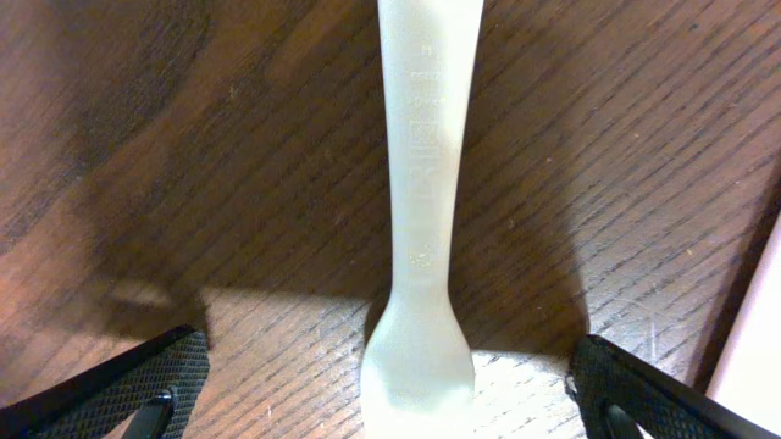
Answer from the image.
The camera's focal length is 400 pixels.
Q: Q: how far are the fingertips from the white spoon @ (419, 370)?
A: 1.1 cm
